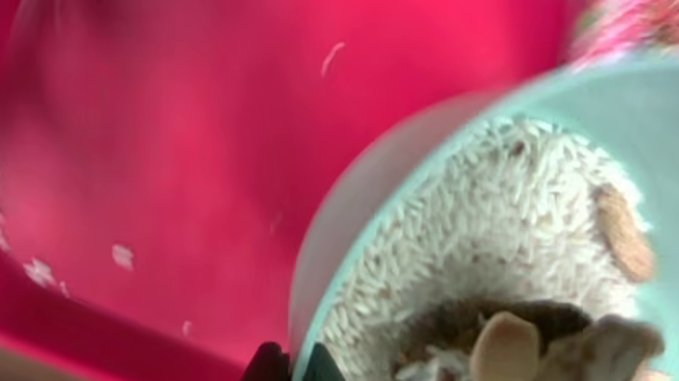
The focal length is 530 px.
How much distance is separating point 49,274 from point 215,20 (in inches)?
3.33

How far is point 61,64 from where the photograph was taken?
5.07 inches

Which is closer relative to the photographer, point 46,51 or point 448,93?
point 46,51

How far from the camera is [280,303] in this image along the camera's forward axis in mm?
159

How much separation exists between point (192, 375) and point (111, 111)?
0.261ft

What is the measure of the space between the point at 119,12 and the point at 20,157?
0.154ft

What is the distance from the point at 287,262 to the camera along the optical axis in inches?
6.12

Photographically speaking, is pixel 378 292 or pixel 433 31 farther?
pixel 433 31

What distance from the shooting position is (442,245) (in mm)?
122

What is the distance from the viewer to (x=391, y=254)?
11.9 centimetres

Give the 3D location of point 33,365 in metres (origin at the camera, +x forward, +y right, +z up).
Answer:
(0.151, -0.091, -0.052)

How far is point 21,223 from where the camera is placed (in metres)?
0.14

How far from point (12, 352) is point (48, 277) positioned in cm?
2.8

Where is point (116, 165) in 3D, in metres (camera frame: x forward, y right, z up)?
(0.137, -0.060, 0.007)

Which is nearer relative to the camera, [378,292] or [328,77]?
[378,292]

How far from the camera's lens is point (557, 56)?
0.513ft

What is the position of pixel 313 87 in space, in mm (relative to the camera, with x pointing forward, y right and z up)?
(144, -7, 28)

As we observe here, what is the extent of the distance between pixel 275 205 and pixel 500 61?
76mm

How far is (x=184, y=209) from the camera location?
14.4 centimetres

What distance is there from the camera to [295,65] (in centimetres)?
14.1

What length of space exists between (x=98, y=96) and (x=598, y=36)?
0.453ft
